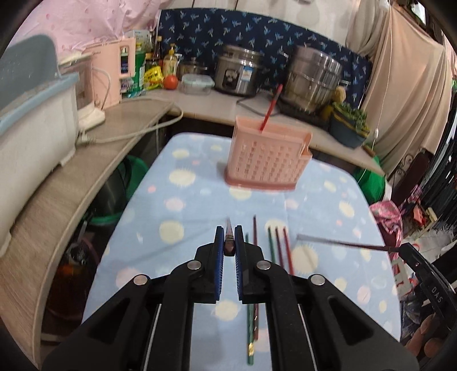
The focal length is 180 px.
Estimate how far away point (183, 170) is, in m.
0.42
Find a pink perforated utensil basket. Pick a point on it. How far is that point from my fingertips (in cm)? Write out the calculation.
Where the fingertips would meet: at (228, 231), depth ≈ 13.1 cm
Pink perforated utensil basket: at (270, 159), depth ≈ 36.0 cm
Ahead = object depth - fingertip depth = 36.0 - 13.1 = 22.9 cm
Right of the fingertips ≈ 8.7 cm
Down from the fingertips ≈ -9.0 cm
Distance = √(ahead² + right² + down²) = √(22.9² + 8.7² + (-9.0)²) = 26.1 cm
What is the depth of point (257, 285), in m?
0.07
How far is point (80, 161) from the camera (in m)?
0.28
